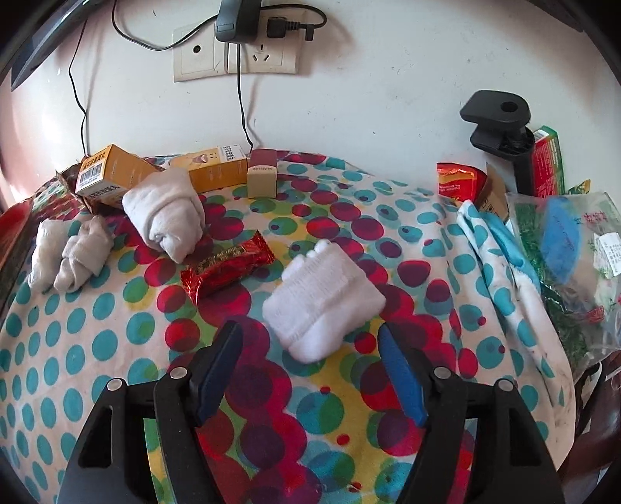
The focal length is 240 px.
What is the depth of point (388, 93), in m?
0.208
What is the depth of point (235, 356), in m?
0.099
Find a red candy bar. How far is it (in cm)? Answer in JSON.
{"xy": [227, 271], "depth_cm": 14.8}
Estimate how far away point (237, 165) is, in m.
0.224
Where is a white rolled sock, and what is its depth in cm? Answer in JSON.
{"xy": [322, 299], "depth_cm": 10.9}
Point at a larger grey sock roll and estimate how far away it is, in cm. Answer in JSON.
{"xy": [167, 217], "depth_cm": 13.6}
